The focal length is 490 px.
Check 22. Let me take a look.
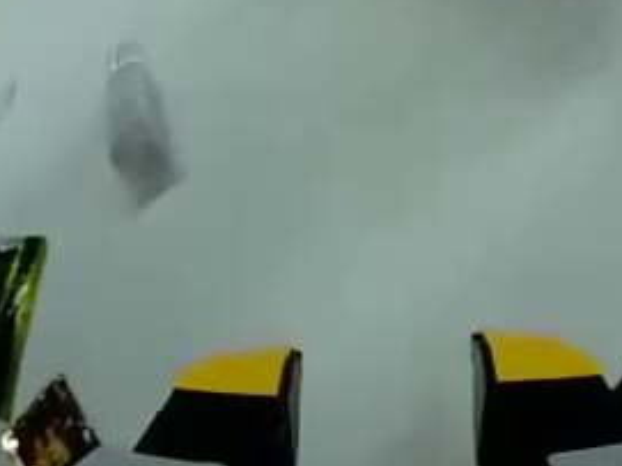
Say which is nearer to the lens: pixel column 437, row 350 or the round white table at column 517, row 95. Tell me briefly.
Closer: pixel column 437, row 350
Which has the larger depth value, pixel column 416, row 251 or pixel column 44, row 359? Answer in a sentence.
The more distant is pixel column 44, row 359.
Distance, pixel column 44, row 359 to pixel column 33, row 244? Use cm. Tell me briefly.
Roughly 8.0 cm in a straight line.
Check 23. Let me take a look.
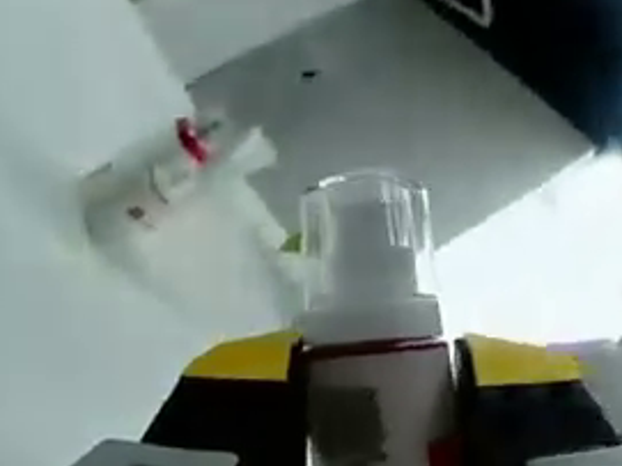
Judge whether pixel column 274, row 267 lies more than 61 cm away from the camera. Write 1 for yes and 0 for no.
1
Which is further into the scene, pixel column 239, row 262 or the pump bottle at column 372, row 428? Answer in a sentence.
My answer is pixel column 239, row 262.
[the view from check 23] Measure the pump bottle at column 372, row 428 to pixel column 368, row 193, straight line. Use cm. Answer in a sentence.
It comes to 5.0 cm.
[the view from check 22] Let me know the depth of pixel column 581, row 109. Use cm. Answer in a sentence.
It's 19.2 cm away.
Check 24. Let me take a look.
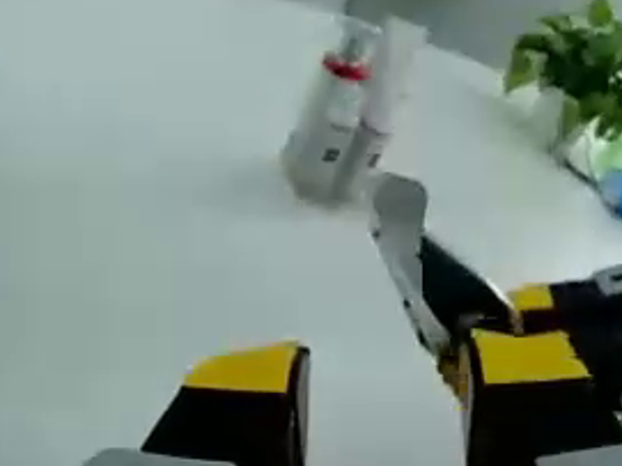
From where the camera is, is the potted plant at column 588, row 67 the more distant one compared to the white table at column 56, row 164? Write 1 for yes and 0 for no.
1
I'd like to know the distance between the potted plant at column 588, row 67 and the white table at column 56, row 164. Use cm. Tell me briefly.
Approximately 105.7 cm.
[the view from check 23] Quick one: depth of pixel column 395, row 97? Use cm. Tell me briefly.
About 327.0 cm from the camera.
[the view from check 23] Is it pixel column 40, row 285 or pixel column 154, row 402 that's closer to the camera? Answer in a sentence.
Pixel column 40, row 285 is nearer.
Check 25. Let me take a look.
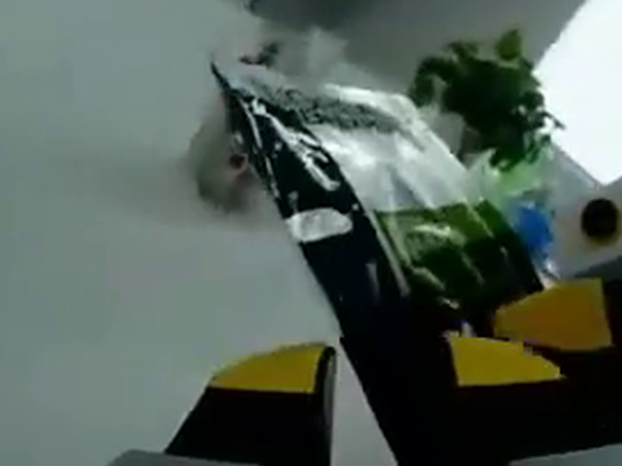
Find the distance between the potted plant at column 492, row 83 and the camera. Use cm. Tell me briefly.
Somewhere near 104.0 cm.
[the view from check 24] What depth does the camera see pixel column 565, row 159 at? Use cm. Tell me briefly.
97.1 cm.
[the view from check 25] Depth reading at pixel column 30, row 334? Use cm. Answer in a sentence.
I'd say 24.7 cm.
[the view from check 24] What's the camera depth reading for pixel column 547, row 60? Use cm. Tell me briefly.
Depth: 98.4 cm.
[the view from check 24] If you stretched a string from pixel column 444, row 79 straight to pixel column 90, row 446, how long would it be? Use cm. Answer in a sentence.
It's about 114.8 cm.
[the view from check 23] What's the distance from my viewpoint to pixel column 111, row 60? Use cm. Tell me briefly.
Around 71.2 cm.
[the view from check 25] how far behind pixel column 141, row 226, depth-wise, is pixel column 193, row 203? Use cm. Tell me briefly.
6.8 cm behind.
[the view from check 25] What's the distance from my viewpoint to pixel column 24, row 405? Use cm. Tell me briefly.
Depth: 21.2 cm.
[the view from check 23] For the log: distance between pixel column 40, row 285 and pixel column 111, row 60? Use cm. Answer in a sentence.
That's roughly 52.6 cm.
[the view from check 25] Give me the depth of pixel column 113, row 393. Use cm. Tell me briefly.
Around 25.6 cm.
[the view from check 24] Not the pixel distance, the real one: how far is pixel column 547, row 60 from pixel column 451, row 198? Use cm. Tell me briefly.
Around 62.6 cm, point to point.
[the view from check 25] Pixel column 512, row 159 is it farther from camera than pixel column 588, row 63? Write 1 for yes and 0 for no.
0
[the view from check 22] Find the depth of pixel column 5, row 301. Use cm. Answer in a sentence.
That's 26.2 cm.
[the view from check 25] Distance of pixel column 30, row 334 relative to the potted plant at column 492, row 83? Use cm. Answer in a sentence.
My estimate is 106.6 cm.
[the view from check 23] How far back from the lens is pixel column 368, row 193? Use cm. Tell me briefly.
About 10.4 cm from the camera.
